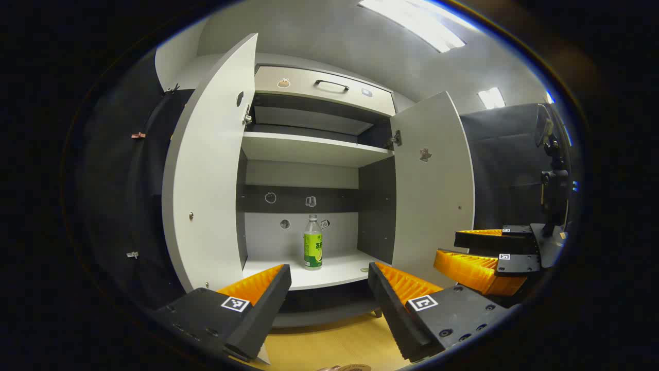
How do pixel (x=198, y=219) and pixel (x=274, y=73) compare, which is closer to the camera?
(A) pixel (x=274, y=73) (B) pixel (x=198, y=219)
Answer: B
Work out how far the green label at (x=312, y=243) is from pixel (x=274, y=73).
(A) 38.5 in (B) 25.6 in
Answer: B
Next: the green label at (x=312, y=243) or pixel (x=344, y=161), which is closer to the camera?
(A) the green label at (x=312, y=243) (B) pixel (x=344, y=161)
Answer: A
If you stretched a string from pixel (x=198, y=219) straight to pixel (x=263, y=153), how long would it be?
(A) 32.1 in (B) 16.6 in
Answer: B
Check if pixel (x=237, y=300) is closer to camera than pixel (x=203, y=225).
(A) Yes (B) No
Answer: A
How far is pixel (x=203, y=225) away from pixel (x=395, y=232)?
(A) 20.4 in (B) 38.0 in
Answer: A
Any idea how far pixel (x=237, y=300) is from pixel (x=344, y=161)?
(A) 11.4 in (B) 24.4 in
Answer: B
